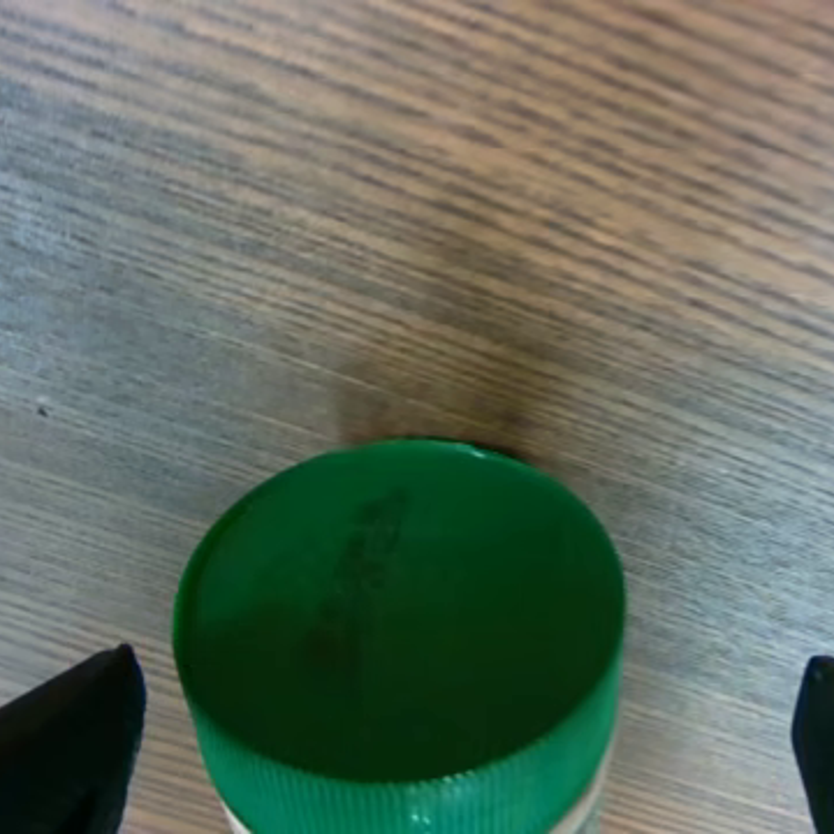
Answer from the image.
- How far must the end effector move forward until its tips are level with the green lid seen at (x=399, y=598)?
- 0.4 inches
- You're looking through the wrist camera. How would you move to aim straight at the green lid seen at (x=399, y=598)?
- 0.4 inches to the left / 0.2 inches up
